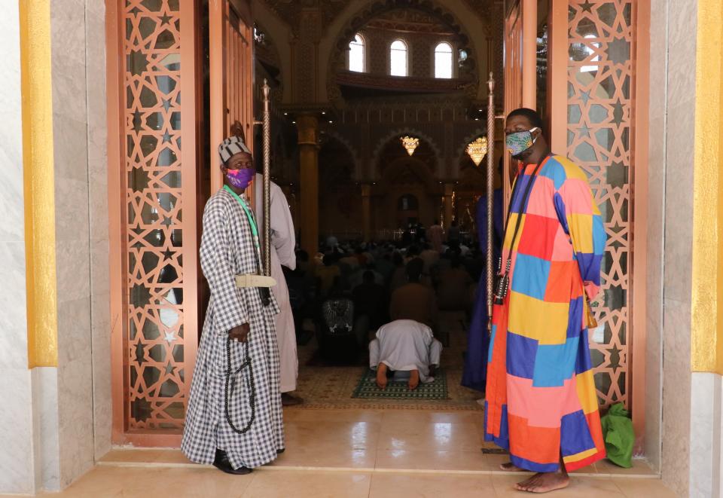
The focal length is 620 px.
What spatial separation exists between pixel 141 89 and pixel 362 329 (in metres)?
3.02

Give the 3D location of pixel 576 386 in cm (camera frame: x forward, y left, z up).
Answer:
(258, -90, -57)

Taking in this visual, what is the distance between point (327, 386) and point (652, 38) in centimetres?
302

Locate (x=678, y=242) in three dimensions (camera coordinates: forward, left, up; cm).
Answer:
(264, -135, 3)

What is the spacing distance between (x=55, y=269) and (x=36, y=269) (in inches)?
3.2

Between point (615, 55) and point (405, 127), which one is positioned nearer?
point (615, 55)

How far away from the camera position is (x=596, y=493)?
8.52 feet

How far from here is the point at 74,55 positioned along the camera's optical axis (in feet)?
9.27

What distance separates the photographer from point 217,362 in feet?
9.08

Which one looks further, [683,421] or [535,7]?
[535,7]

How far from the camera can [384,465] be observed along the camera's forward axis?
2.90m

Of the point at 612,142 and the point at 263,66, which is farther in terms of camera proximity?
the point at 263,66

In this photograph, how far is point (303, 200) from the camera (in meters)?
11.3

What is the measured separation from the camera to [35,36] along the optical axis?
263cm

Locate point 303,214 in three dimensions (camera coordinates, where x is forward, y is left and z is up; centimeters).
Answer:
(1132, 106, 63)

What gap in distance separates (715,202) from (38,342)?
113 inches

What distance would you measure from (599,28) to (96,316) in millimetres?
2821

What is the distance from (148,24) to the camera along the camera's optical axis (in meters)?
3.21

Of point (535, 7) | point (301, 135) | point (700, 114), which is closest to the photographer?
point (700, 114)

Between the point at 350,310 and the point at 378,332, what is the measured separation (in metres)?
0.54

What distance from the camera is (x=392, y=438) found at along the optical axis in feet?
10.7

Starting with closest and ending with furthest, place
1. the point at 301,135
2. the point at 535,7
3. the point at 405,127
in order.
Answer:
1. the point at 535,7
2. the point at 301,135
3. the point at 405,127

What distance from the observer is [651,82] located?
288 cm
